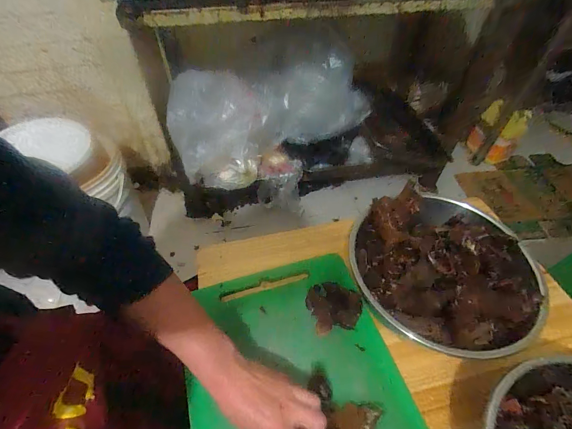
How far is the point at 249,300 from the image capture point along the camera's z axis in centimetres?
57.7

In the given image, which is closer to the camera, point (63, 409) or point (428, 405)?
point (63, 409)

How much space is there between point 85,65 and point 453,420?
1433 millimetres

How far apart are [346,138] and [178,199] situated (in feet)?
3.01

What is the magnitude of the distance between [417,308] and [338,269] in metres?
0.14

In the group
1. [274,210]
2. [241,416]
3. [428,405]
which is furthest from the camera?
[274,210]

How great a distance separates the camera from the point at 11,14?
2.980 ft

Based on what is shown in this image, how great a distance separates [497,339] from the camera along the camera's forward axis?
475 millimetres

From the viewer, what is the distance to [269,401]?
15.57 inches

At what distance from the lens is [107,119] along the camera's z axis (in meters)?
1.28

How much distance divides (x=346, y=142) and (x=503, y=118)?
79.2cm

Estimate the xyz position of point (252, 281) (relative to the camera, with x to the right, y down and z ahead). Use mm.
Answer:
(-64, 128, 599)

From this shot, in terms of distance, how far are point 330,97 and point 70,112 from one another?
1016mm

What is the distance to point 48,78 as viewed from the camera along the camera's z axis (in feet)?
3.60

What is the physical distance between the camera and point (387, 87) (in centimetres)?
117.6

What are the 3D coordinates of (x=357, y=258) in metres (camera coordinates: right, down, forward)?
(0.138, 0.084, 0.602)

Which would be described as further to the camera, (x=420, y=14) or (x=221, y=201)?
(x=221, y=201)

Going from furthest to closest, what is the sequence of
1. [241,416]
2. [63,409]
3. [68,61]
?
[68,61]
[241,416]
[63,409]

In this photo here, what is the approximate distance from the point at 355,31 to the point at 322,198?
0.84m

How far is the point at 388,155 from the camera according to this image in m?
1.27

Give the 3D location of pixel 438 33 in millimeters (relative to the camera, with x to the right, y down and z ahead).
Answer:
(484, -579, 971)

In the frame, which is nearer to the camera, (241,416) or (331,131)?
(241,416)

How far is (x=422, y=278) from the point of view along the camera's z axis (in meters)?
0.54
